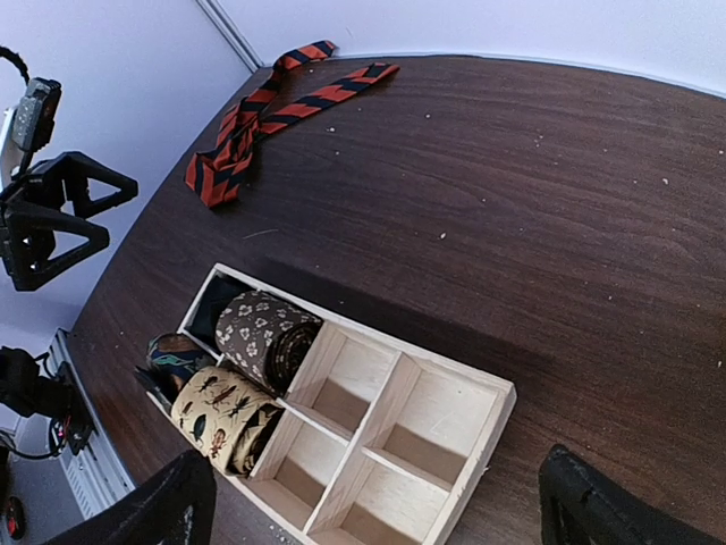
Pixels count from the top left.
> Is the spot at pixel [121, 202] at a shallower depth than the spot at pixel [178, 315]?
Yes
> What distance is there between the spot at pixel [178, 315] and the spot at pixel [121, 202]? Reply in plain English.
About 19.5cm, straight-line.
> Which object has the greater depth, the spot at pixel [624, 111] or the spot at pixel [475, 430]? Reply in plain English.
The farther one is the spot at pixel [624, 111].
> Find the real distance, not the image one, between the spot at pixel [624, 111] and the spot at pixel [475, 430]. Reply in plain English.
My estimate is 35.9cm.
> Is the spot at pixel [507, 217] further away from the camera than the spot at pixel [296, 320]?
Yes
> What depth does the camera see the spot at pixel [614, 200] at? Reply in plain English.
29.4cm.
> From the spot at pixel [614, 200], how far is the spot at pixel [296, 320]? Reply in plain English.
Around 29.3cm.
